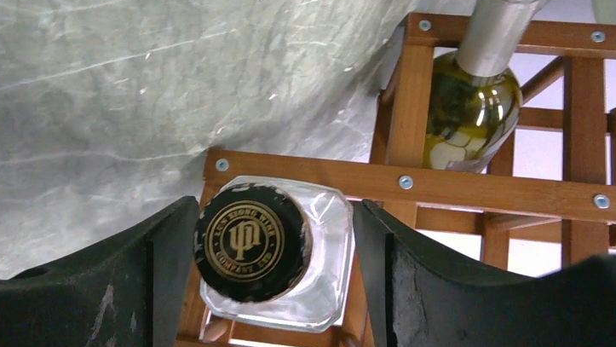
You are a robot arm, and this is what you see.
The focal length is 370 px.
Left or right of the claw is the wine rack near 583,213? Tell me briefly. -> Looks like right.
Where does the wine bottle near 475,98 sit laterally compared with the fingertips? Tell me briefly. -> Something like 12.1 cm right.
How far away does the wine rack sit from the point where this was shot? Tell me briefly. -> Approximately 19.6 cm.
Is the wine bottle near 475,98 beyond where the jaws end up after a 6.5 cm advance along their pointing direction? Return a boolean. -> true
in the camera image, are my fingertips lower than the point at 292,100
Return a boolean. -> True.
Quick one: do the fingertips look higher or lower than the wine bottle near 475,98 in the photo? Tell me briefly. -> In the photo, the fingertips appear lower than the wine bottle near 475,98.
